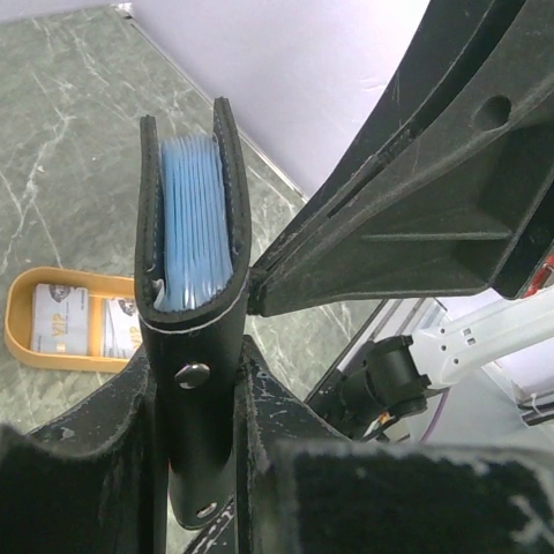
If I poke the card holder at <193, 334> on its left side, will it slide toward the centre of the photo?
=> yes
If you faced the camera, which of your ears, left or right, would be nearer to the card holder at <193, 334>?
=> right
